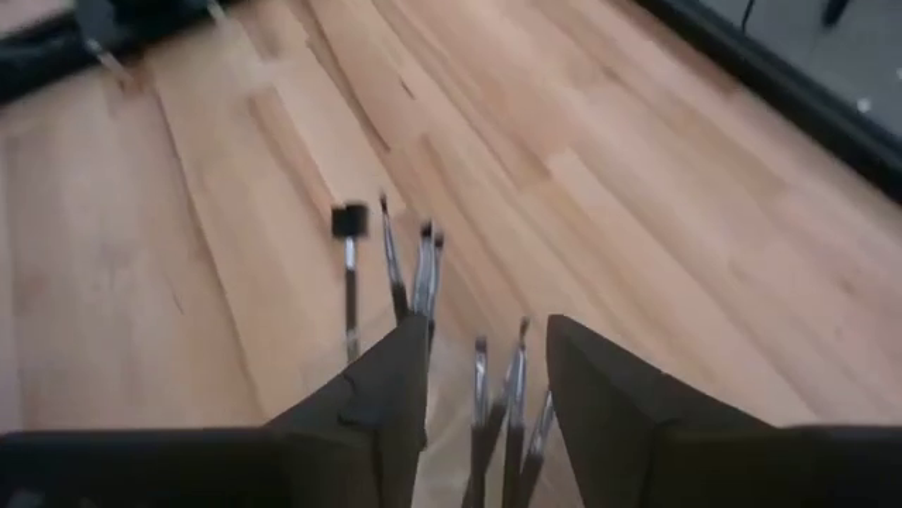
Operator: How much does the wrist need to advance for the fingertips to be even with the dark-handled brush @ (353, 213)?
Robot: About 8.3 in along the axis.
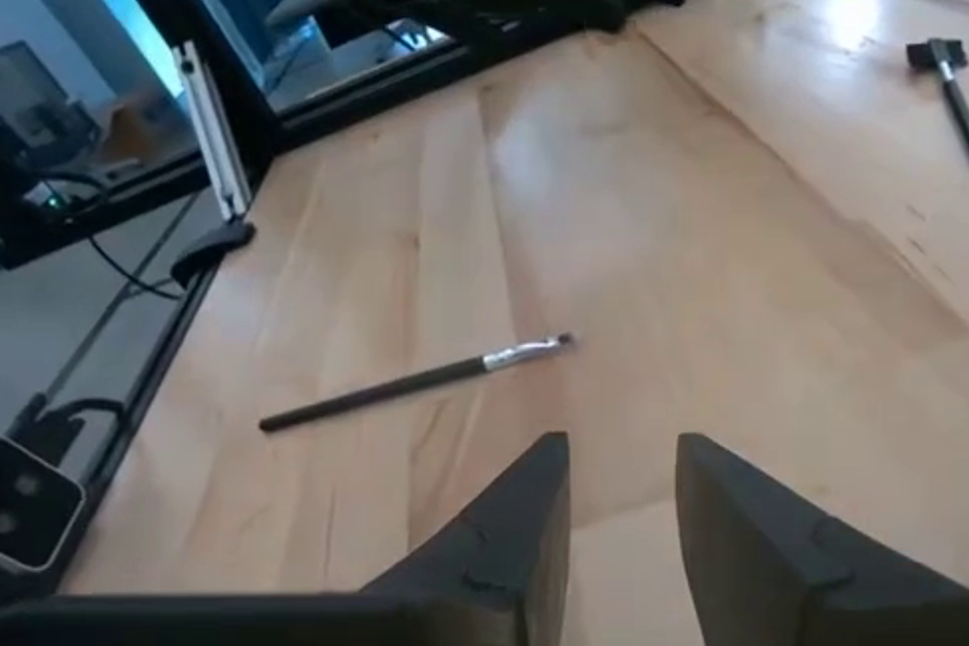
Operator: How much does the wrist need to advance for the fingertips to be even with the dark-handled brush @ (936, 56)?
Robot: About 9.6 in along the axis.
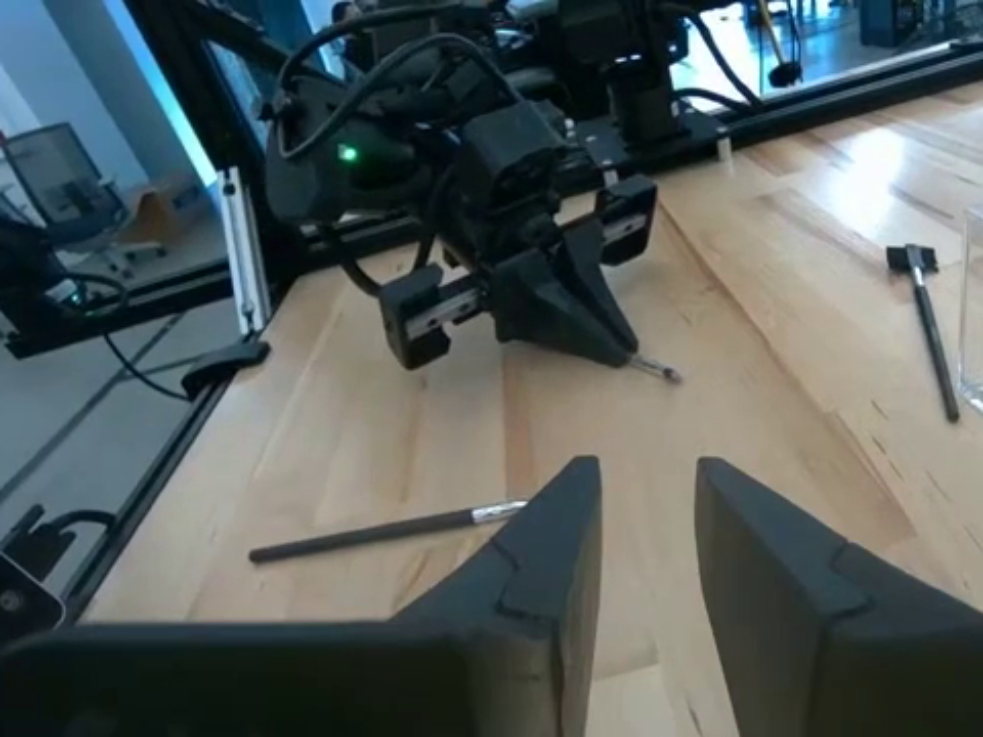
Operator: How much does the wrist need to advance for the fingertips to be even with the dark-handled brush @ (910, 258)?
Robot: About 10.3 in along the axis.
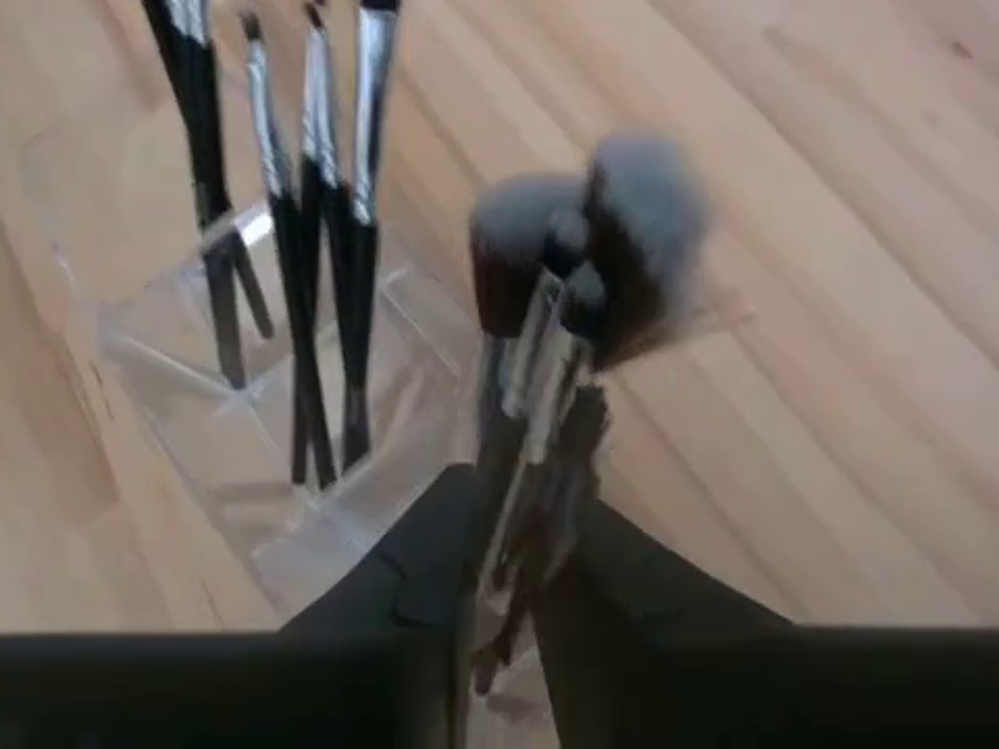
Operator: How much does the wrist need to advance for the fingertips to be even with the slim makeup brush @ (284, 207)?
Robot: About 2.5 in along the axis.
